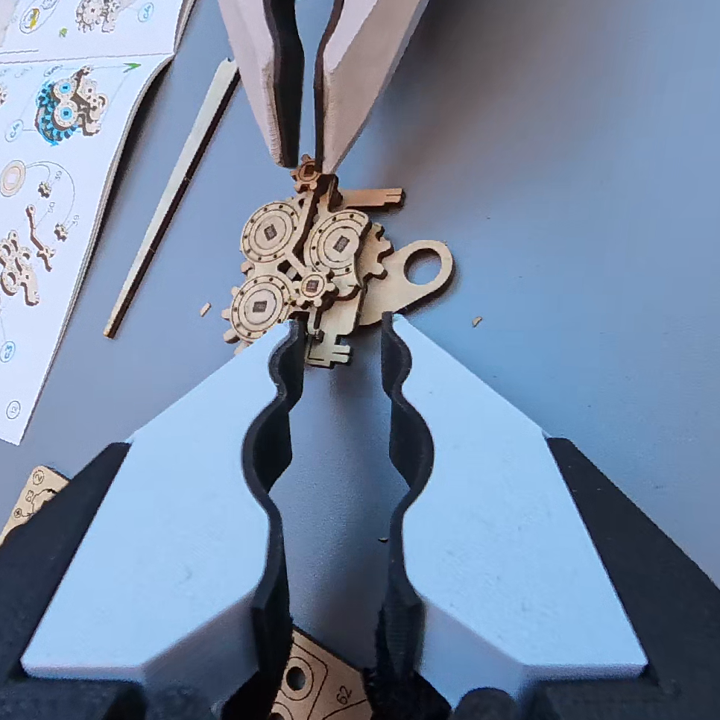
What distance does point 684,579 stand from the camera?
0.073 m

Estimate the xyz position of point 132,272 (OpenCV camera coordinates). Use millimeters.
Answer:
(-76, -29, 199)

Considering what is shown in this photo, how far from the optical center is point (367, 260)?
0.160m

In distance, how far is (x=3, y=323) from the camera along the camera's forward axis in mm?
218

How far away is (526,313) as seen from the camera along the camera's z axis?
0.480ft

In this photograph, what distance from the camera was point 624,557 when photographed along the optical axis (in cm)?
7.5

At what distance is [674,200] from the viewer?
5.56 inches

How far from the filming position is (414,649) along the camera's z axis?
0.237 feet

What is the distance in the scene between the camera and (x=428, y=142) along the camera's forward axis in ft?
0.566

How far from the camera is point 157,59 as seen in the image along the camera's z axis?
0.227 m
